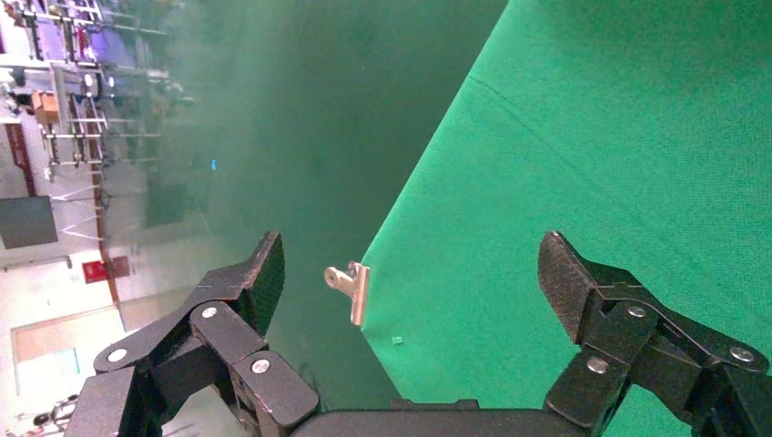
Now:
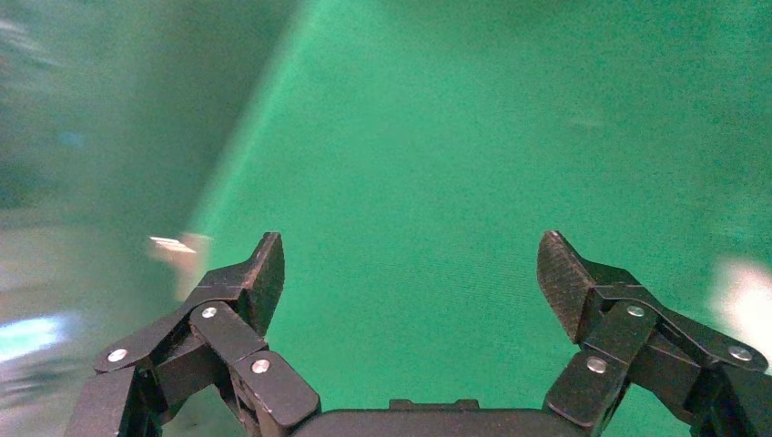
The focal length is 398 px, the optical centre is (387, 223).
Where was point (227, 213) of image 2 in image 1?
[442, 246]
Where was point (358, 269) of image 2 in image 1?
hidden
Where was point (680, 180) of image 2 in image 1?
out of view
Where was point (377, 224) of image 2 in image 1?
[616, 262]
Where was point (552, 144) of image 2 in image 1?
out of view
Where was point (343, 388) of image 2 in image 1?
hidden
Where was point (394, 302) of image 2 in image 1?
hidden
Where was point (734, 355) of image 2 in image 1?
on the gripper
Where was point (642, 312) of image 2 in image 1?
on the gripper
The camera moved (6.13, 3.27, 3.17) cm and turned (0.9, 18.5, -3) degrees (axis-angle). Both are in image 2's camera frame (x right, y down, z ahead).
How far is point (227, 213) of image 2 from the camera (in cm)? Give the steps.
Same point in image 1: (442, 246)
Lens distortion: small
Without the rotation = (442, 246) rotated by (-0.9, -18.5, 3) degrees = (311, 252)
Disparity in x = 311 - 227 = 84 px
Pixels from centre = 311 - 387 = -76 px
Depth = (focal length * move right - pixels from centre * move ahead) / disparity = (398 * 6.13 - (-76) * 3.17) / 84 = (2439.74 - (-240.92)) / 84 = 2680.66 / 84 = 31.9 cm
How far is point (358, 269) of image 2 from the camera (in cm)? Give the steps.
Same point in image 1: hidden, so can't triangulate
Estimated depth: about 25.3 cm
